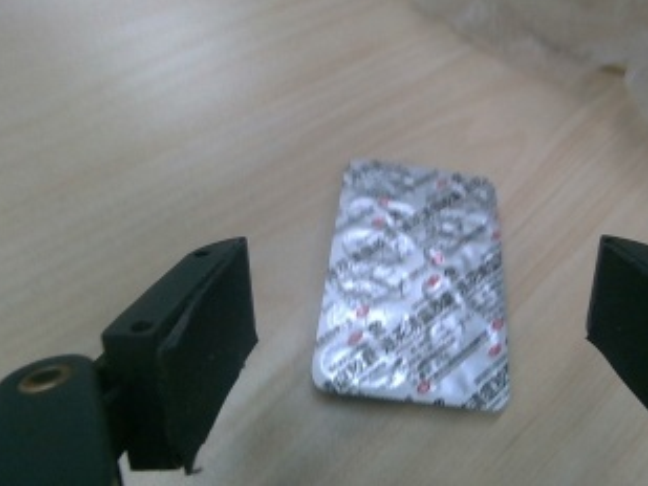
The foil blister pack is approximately 2.3 inches in width.
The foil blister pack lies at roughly 5.7 inches from the camera.
